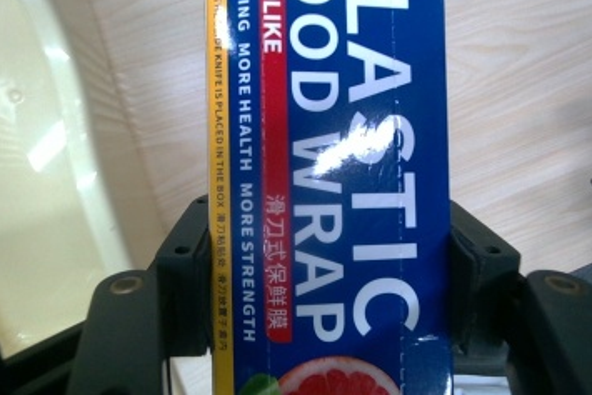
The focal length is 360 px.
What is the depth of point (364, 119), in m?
0.08
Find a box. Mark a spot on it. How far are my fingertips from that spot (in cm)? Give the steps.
Where the fingertips would meet: pixel (314, 219), depth ~ 11.4 cm
Box: pixel (331, 215), depth ~ 8.0 cm
Forward = object depth - fingertip depth = 8.0 - 11.4 = -3.4 cm
Right of the fingertips ~ 0.1 cm
Down from the fingertips ~ -0.3 cm
Straight-line distance = sqrt(forward**2 + right**2 + down**2) = sqrt((-3.4)**2 + 0.1**2 + (-0.3)**2) = 3.4 cm
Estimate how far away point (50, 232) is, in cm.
28.0
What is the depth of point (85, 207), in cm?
13.7
